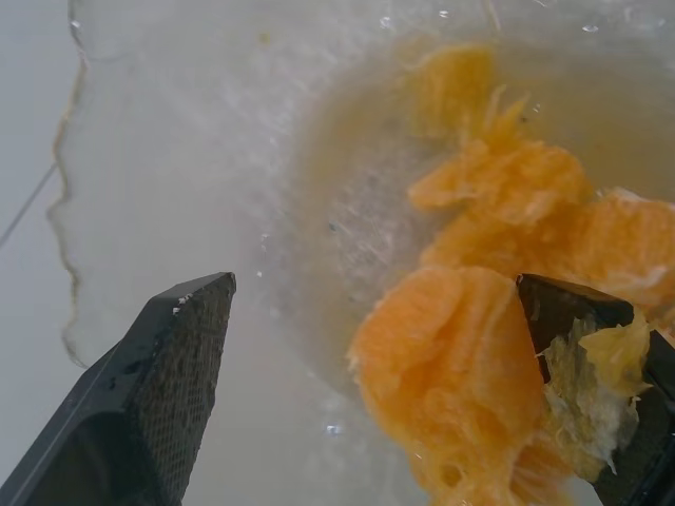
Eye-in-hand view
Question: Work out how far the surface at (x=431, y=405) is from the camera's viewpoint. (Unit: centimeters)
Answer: About 9.4 cm

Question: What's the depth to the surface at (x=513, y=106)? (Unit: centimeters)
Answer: About 11.9 cm

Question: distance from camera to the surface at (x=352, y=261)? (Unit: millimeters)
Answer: About 137 mm

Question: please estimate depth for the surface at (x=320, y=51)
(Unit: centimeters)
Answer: About 13.4 cm

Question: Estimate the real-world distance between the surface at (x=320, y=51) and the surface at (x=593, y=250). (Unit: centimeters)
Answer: About 10.0 cm

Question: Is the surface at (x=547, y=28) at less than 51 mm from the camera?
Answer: No

